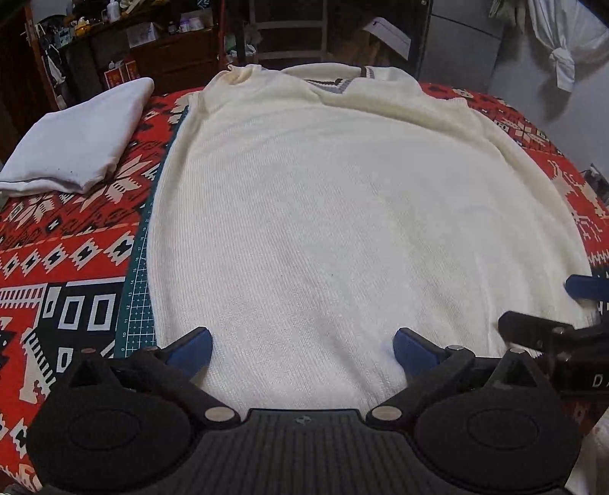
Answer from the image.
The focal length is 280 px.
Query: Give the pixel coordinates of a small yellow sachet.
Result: I can't spot any small yellow sachet.
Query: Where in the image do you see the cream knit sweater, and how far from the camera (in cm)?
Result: x=343, y=213, 20.6 centimeters
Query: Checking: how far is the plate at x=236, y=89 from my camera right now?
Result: No plate in view, so I can't say.
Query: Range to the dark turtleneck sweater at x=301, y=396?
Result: I can't spot any dark turtleneck sweater.
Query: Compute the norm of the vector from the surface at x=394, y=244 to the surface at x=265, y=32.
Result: I get 178.8 centimeters.
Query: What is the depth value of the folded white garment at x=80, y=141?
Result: Maybe 24.8 centimeters.
